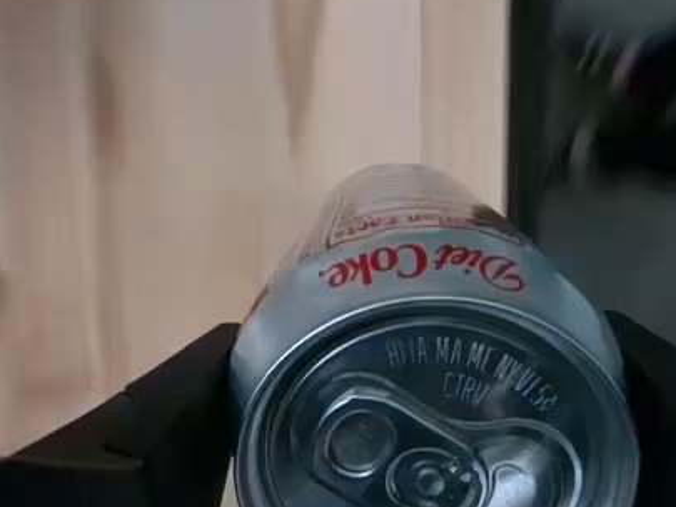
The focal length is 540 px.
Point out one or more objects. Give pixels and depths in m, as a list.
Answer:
- silver Diet Coke can [433, 366]: 0.077 m

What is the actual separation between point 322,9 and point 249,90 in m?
0.060

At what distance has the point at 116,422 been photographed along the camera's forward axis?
0.064 meters

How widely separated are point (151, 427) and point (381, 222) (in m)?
0.046

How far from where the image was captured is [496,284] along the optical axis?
0.077 metres

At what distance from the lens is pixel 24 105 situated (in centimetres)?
26.6

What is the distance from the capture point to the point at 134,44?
0.274 meters

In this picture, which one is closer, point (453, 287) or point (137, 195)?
point (453, 287)

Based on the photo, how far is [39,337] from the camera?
0.277 meters

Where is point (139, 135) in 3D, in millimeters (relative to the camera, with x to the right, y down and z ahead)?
(-104, -61, 278)

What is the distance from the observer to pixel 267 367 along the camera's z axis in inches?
3.04

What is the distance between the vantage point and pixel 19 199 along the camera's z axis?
26.9 cm

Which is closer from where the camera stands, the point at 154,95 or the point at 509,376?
the point at 509,376

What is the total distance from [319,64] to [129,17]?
0.330 ft

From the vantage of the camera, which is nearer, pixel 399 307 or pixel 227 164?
pixel 399 307

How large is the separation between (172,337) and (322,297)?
0.766 ft

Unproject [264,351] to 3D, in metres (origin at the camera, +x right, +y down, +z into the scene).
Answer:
(-0.011, 0.014, 0.080)

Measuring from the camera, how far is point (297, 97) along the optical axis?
293mm
